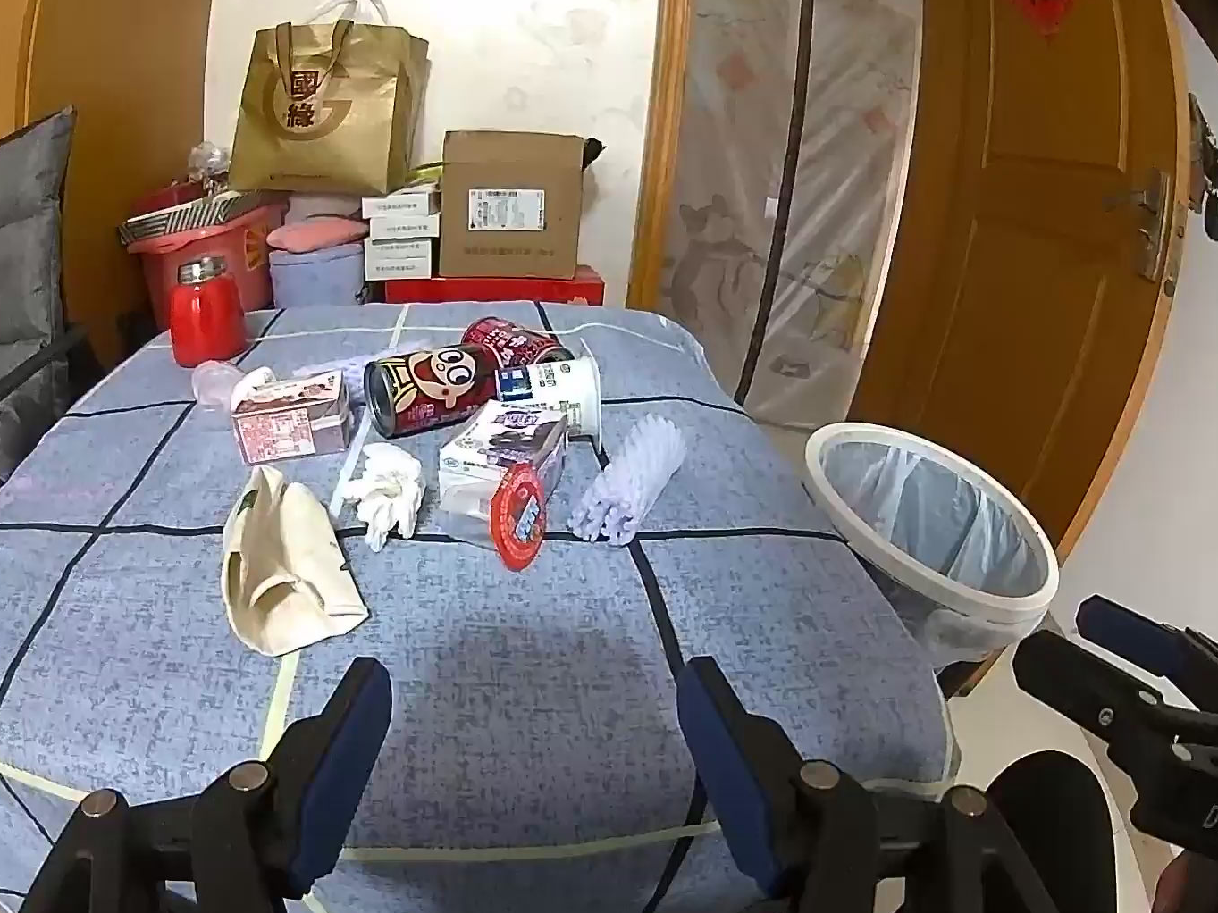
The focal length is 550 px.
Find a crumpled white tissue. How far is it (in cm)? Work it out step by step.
Pixel: (387, 491)
Endpoints: (363, 448), (411, 535)
Span in pixels = sqrt((411 - 363)**2 + (535 - 448)**2) = 99 px
True span ~ 4.8 cm
Depth = focal length * true span / span in pixels = 550 * 4.8 / 99 = 26.7 cm
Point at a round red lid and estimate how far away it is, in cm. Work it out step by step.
Pixel: (516, 518)
Endpoints: (517, 464), (517, 571)
Span in pixels = 571 - 464 = 107 px
True span ~ 4.9 cm
Depth = focal length * true span / span in pixels = 550 * 4.9 / 107 = 25.2 cm
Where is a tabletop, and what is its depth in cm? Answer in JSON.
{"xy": [508, 665], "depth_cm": 21.0}
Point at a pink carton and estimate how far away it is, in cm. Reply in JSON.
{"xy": [289, 429], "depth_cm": 31.2}
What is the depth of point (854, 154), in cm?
106.9
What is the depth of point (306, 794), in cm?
7.0
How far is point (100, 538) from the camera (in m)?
0.246
